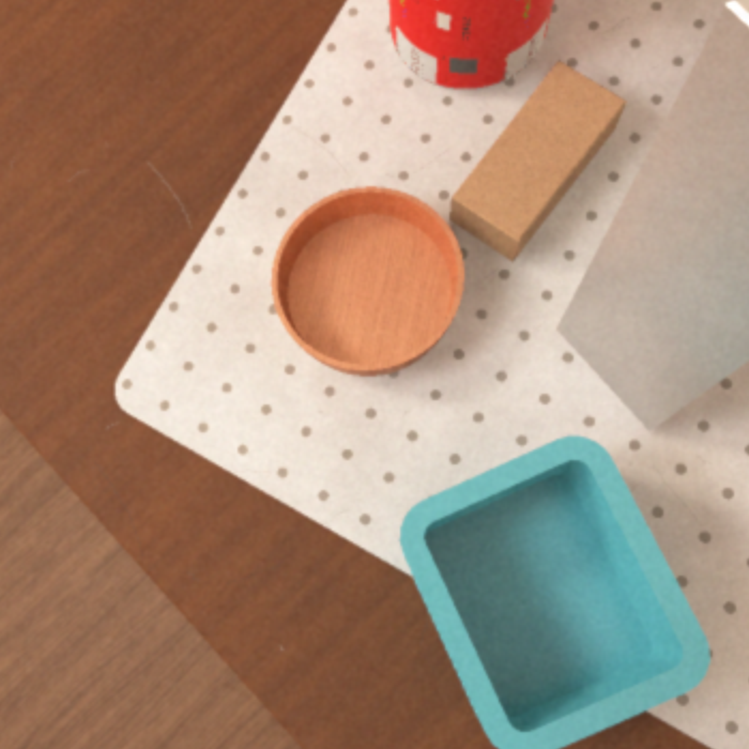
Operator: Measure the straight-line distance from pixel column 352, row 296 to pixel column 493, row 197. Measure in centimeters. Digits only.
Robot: 6.6
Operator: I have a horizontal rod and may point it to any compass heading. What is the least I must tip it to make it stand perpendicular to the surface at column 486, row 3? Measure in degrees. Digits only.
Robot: 0
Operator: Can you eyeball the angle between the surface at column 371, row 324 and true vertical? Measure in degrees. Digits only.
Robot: 90
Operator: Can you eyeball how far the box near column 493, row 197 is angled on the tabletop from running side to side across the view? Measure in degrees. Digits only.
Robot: 53
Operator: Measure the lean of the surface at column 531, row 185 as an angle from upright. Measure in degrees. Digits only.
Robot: 90
